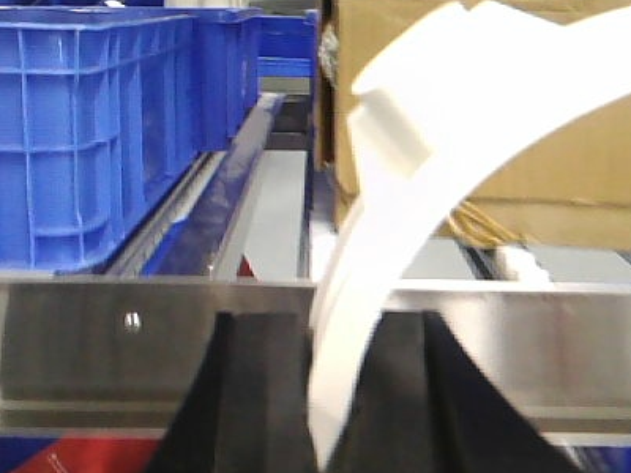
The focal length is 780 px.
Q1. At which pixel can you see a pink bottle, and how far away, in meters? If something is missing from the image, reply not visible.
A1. not visible

Q2. Give the pixel coordinates of a steel rail. If something is missing from the image, reply not visible.
A2. <11, 339>

Q3. What depth would a depth sensor at the camera report for pixel <385, 152>?
A3. 0.110 m

